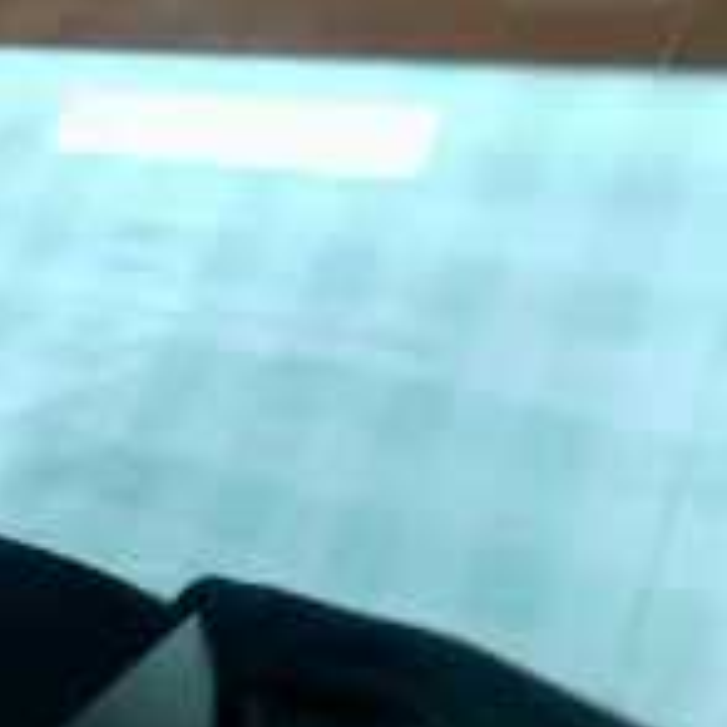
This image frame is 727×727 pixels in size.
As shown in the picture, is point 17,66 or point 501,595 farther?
point 17,66

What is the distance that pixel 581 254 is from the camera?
2.092ft

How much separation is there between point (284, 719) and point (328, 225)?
574 millimetres

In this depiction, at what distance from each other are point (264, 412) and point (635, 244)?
0.22m

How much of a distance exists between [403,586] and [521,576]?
0.196 ft

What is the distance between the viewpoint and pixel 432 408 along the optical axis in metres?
0.62

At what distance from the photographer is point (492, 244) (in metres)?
0.66

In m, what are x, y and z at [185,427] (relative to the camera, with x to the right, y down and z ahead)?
(-0.106, 0.038, 0.669)

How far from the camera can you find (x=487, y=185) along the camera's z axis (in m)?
0.68

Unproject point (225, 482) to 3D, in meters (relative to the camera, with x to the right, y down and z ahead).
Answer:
(-0.079, 0.068, 0.642)

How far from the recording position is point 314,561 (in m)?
0.60

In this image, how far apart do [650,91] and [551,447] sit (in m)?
0.22

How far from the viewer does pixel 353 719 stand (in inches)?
5.57

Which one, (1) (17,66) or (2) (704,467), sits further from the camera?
(1) (17,66)

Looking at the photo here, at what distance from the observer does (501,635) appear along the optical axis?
55.1 cm

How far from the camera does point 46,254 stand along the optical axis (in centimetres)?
77.5

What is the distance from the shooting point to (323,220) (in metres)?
0.71

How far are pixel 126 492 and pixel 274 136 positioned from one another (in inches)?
10.13

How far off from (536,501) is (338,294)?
0.18m

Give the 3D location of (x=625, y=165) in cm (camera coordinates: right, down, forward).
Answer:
(14.4, -10.9, 65.7)
